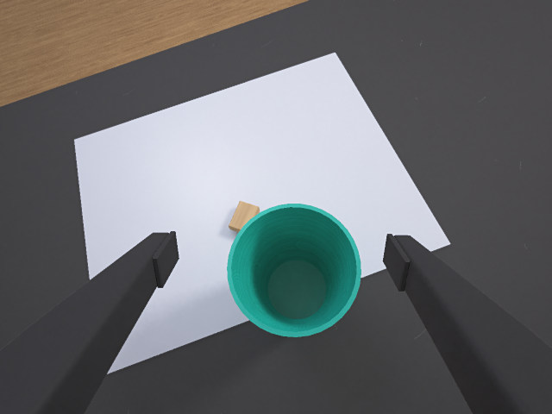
distance from camera to the surface at [423, 180] in m? -> 0.354 m.
Say the depth of the block at [242, 216]. I need it in m. -> 0.341 m.
what's the real distance the cup at [294, 270] to the block at [242, 216]
I need it in m. -> 0.079 m.
How far does the surface at [76, 21] lie from the point of view of this shot in m? -> 1.842 m.
Depth to the cup at [294, 270], please. I need it in m. -> 0.323 m.
